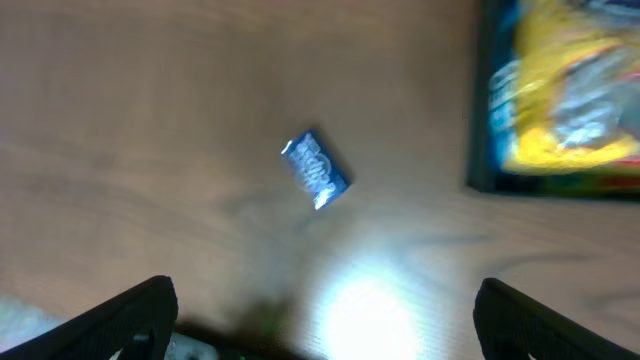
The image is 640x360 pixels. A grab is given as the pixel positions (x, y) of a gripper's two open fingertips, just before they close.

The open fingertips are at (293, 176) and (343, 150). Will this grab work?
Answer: Yes

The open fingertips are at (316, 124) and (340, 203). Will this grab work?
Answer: Yes

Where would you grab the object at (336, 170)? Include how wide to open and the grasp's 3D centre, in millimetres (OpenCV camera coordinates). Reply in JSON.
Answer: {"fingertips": [[299, 179], [343, 152]], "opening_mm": 59, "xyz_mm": [-2, -16, 359]}

